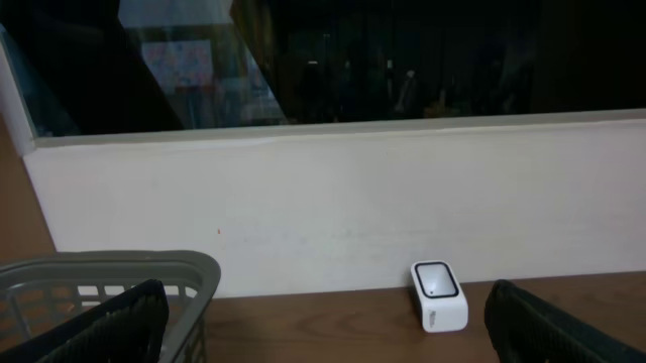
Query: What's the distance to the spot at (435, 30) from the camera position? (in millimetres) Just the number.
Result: 628
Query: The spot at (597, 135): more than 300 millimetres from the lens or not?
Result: yes
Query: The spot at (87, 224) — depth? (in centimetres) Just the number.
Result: 67.9
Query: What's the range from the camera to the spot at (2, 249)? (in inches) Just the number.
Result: 22.9
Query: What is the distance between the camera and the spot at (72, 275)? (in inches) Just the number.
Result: 15.9
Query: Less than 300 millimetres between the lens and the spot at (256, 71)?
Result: no
